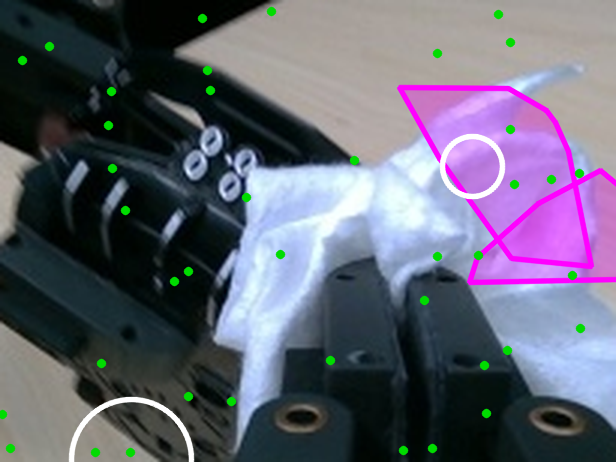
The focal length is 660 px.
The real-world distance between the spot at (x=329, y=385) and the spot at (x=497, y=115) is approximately 2.5 inches.
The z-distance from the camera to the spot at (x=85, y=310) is 4.7 inches.
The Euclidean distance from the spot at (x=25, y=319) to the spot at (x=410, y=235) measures 2.9 inches.
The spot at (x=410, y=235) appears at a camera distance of 3.9 inches.
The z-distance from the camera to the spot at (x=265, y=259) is 4.1 inches.
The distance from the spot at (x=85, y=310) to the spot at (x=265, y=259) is 1.5 inches.
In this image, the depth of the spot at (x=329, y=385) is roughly 2.9 inches.
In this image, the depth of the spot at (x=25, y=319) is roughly 4.8 inches.
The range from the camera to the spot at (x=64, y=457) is 9.8 inches.
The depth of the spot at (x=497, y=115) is 4.5 inches.
